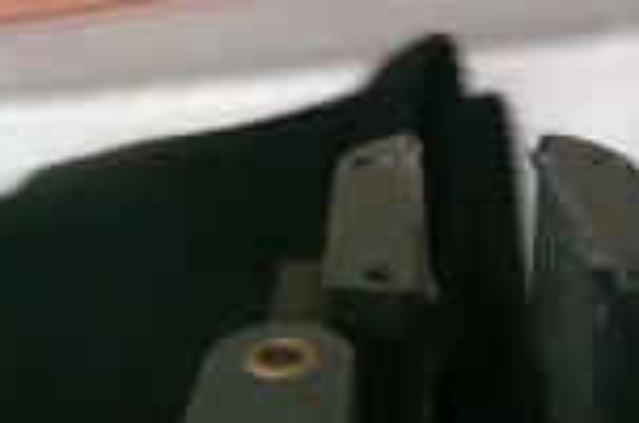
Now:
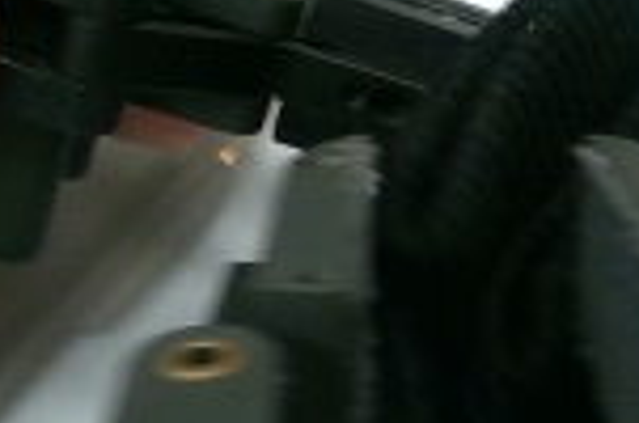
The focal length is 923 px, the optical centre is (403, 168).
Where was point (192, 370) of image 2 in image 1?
on the gripper
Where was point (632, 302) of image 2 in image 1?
on the gripper
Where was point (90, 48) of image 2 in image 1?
out of view
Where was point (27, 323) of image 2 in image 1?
out of view
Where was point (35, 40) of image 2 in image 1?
out of view
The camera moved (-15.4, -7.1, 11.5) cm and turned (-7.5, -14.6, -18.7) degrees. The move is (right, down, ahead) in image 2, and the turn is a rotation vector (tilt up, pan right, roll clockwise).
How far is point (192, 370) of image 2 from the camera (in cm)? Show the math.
In image 1: it moves with the camera, so can't triangulate
Depth ≈ 6.5 cm
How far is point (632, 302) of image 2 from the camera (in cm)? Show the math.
In image 1: it moves with the camera, so can't triangulate
Depth ≈ 7.5 cm
